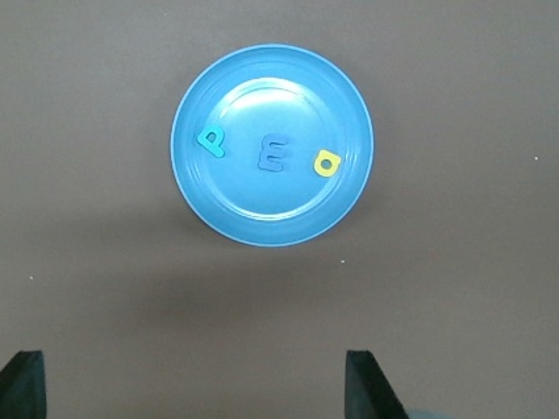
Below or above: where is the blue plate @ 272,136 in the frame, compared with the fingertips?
In the frame, the blue plate @ 272,136 is above the fingertips.
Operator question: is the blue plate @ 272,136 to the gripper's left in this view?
no
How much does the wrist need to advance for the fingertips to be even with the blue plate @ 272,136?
35.5 cm along the approach axis.
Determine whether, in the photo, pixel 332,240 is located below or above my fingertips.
Pixel 332,240 appears above the fingertips in the photo.
